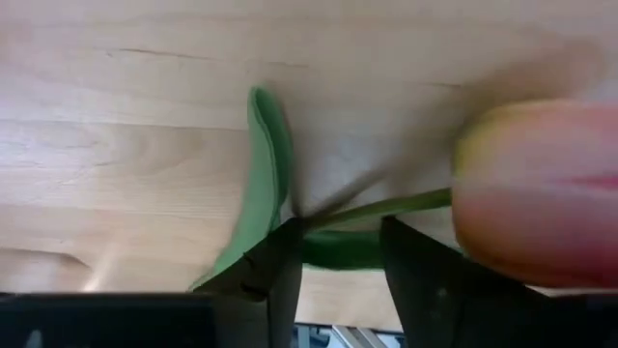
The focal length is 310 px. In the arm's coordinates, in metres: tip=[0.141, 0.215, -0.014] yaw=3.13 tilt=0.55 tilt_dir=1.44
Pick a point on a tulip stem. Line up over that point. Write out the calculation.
Tulip stem: pixel (371, 209)
Where the gripper would land: (340, 226)
Gap right in the picture ≈ 0.010 m
Gap up in the picture ≈ 0.011 m
Picture right, in the arm's axes = (cos(yaw), sin(yaw)) = (cos(3.13), sin(3.13)) = (-1.000, 0.012)
Picture up, in the arm's axes = (-sin(yaw), cos(yaw)) = (-0.012, -1.000)
Move = gap right * picture right + gap up * picture up = 0.010 * (-1.000, 0.012) + 0.011 * (-0.012, -1.000) = (-0.010, -0.011) m
Goal = tip + move = (0.141, 0.215) + (-0.010, -0.011) = (0.131, 0.204) m
Length of the move = sqrt((-0.010)^2 + (-0.011)^2) = 0.015 m
Lined up before the move (within 0.02 m)? 0.015 < 0.02, so yes
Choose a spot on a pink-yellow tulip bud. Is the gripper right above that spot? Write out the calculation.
Pink-yellow tulip bud: pixel (536, 188)
Where the gripper would land: (340, 226)
Gap right in the picture ≈ 0.037 m
Gap up in the picture ≈ 0.045 m
Picture right, in the arm's axes = (cos(yaw), sin(yaw)) = (cos(3.13), sin(3.13)) = (-1.000, 0.012)
Picture up, in the arm's axes = (-sin(yaw), cos(yaw)) = (-0.012, -1.000)
Move = gap right * picture right + gap up * picture up = 0.037 * (-1.000, 0.012) + 0.045 * (-0.012, -1.000) = (-0.038, -0.045) m
Goal = tip + move = (0.141, 0.215) + (-0.038, -0.045) = (0.103, 0.170) m
Length of the move = sqrt((-0.038)^2 + (-0.045)^2) = 0.059 m
Lined up (within 0.02 m)? 0.059 >= 0.02, so no
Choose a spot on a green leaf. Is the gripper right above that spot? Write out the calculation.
Green leaf: pixel (263, 169)
Where the gripper would land: (340, 226)
Gap right in the picture ≈ -0.025 m
Gap up in the picture ≈ 0.023 m
Picture right, in the arm's axes = (cos(yaw), sin(yaw)) = (cos(3.13), sin(3.13)) = (-1.000, 0.012)
Picture up, in the arm's axes = (-sin(yaw), cos(yaw)) = (-0.012, -1.000)
Move = gap right * picture right + gap up * picture up = -0.025 * (-1.000, 0.012) + 0.023 * (-0.012, -1.000) = (0.025, -0.023) m
Goal = tip + move = (0.141, 0.215) + (0.025, -0.023) = (0.166, 0.192) m
Length of the move = sqrt(0.025^2 + (-0.023)^2) = 0.034 m
Lined up (within 0.02 m)? 0.034 >= 0.02, so no
